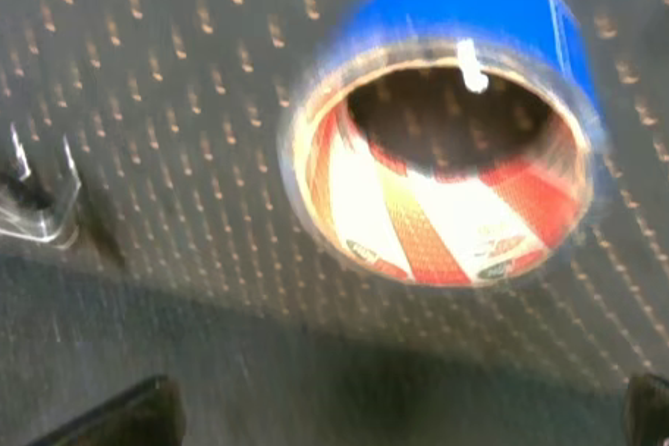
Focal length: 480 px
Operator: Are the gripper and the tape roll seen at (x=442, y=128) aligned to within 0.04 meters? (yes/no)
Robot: Yes
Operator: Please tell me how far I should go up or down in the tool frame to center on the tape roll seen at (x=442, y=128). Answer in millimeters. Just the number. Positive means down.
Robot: -27
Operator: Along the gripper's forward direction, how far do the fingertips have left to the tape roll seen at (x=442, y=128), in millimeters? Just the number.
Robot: 92
